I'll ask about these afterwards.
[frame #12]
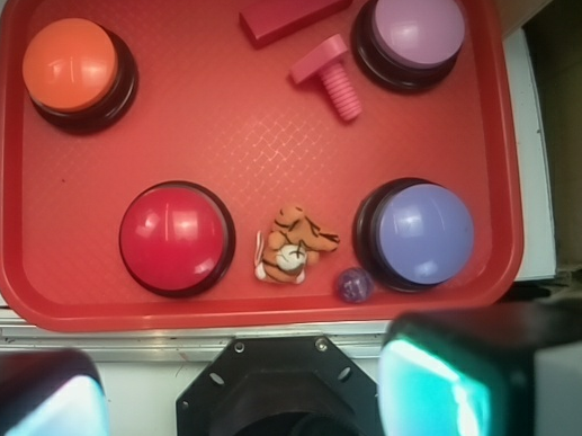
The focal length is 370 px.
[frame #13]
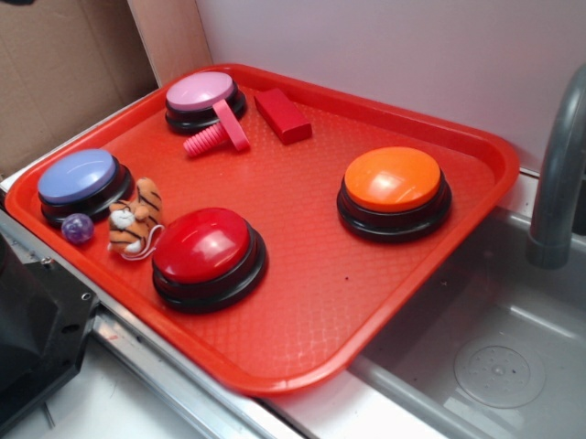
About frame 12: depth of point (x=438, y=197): 27.4 cm
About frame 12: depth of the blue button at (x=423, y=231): 26.8 cm
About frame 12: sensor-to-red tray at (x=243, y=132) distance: 28.4 cm
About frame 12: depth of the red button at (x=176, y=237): 23.8 cm
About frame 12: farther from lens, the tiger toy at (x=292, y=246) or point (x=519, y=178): point (x=519, y=178)
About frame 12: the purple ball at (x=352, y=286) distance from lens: 26.8 cm
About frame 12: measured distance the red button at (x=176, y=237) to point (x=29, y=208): 12.4 cm
